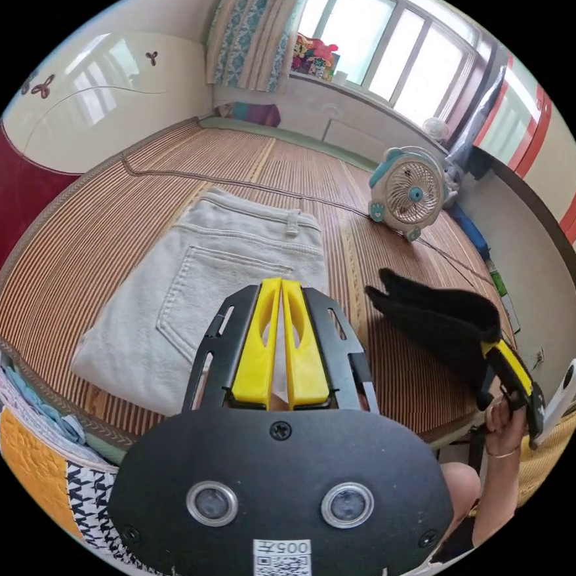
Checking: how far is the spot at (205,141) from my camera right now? about 30.0 in
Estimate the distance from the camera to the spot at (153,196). about 17.8 in
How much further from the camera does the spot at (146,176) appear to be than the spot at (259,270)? about 9.7 in
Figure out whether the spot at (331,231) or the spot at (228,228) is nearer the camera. the spot at (228,228)
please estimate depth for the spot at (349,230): about 21.9 in
